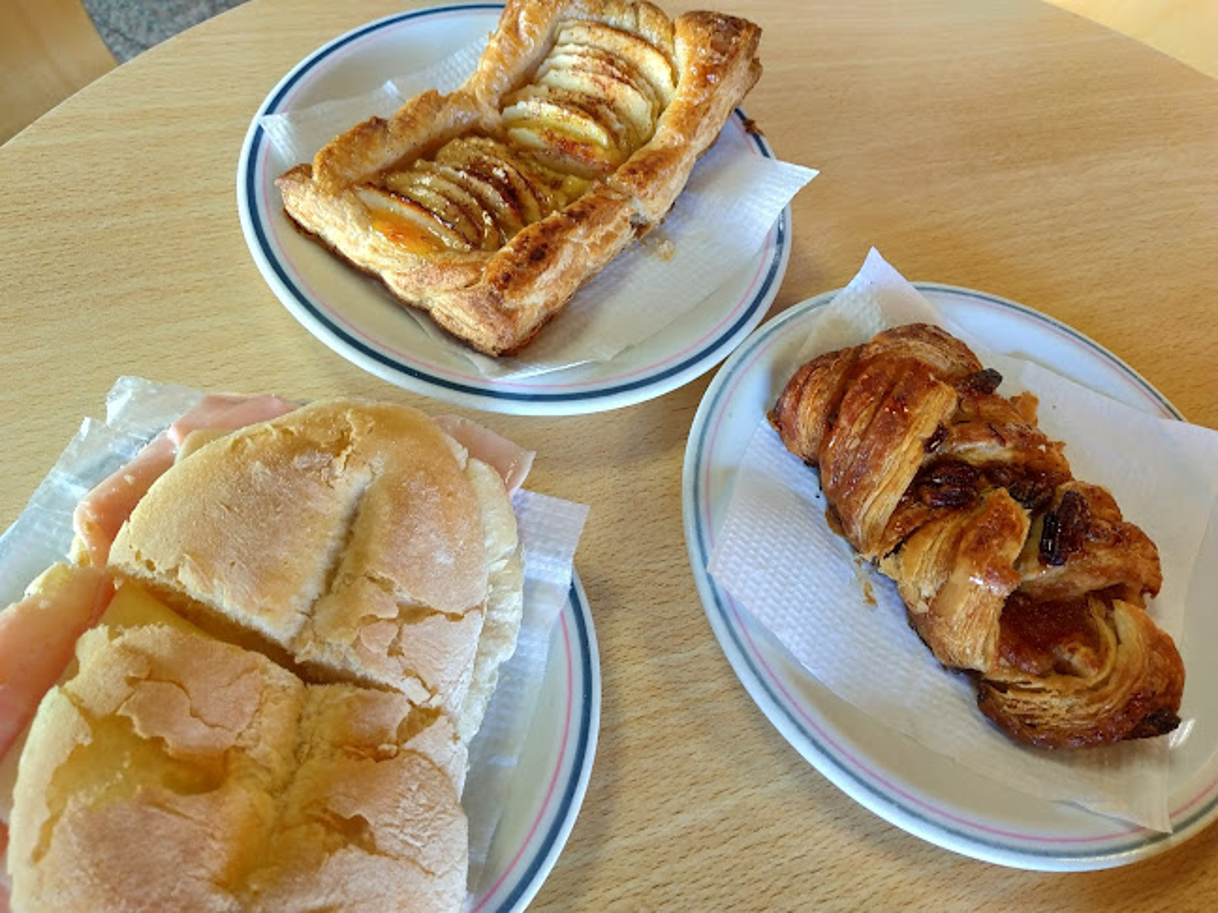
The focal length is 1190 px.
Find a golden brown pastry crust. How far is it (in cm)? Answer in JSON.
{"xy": [987, 536], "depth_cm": 34.4}
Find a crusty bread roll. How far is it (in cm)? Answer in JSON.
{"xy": [341, 551], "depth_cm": 28.2}
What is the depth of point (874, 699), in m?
0.340
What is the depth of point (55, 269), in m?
0.393
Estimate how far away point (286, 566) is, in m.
0.271
